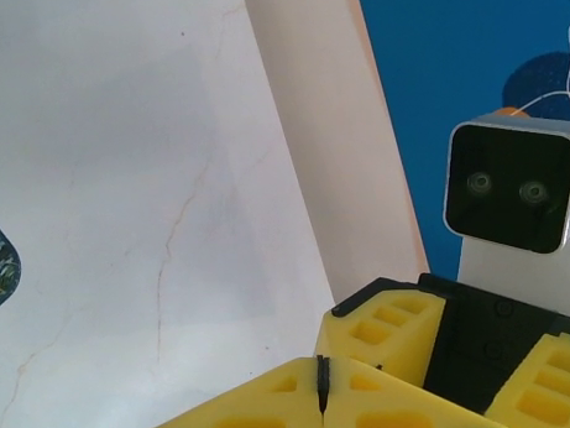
Figure out whether the spot at pixel column 559, row 125 or the spot at pixel column 350, row 125 is nearer the camera.
=> spot at pixel column 559, row 125
Under 10 centimeters from the camera, the spot at pixel column 341, row 355?
=> No
Say the depth of the spot at pixel column 328, row 396. Give it in cm. Roughly is fine. Number only.
=> 7
What is the distance between the camera and the spot at pixel column 341, row 304 (cm)? Roughly is fine. Number only.
=> 16
Can you measure the spot at pixel column 328, row 396 to the spot at pixel column 559, row 125 (cm)? Roughly is fine. Number only.
=> 13
What is the Euclidean distance between the spot at pixel column 375, row 224 and the spot at pixel column 341, row 355 (cm)? Roughly is fine. Number only.
=> 54
Along the viewing direction, how far away is the spot at pixel column 375, row 224 (cm)? Roughly is fine. Number only.
=> 66
What distance is the spot at pixel column 325, row 236 from the camera at (cm)? Roughly is fine. Number only.
=> 69
